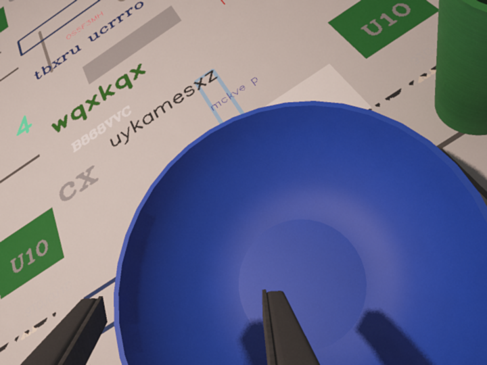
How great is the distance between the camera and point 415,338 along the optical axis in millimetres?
173

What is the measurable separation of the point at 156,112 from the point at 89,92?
3.38 inches

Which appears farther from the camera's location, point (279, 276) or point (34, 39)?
point (34, 39)

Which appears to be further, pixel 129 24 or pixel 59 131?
pixel 129 24

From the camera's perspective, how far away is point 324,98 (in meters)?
0.259

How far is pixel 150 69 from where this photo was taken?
0.329 meters

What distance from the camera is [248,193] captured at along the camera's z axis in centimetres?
23.4

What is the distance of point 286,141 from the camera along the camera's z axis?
0.724 ft

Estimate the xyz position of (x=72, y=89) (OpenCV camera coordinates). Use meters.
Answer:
(-0.166, -0.091, 0.353)

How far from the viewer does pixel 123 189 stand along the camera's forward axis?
284 mm

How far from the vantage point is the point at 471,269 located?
160 millimetres

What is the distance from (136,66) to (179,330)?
0.787 ft

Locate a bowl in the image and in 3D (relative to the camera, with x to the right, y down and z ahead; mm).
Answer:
[310,235], at (40, 32, 219)

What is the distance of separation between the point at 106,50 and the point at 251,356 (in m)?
0.310

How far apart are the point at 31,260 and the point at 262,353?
19.9 cm

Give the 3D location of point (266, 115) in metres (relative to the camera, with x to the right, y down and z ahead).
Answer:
(0.013, -0.038, 0.210)

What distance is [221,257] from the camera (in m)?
0.230

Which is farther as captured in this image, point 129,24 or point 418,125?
point 129,24
